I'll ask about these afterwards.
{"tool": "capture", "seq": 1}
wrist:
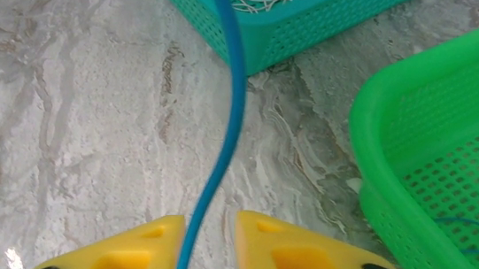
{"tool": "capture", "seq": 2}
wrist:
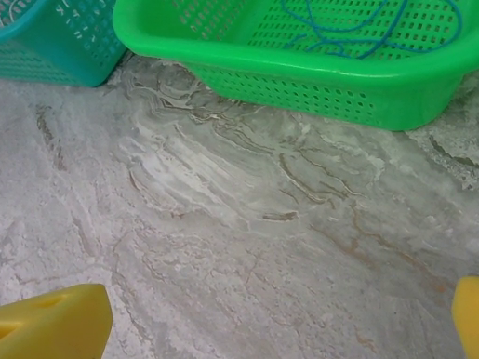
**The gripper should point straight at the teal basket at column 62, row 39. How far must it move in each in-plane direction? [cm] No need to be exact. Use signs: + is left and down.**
[+19, -3]

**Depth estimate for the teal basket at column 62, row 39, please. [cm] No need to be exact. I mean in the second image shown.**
32

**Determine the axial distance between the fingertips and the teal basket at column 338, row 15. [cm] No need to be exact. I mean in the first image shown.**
26

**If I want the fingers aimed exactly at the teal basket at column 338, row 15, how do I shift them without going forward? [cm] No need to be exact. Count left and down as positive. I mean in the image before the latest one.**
[-12, +0]

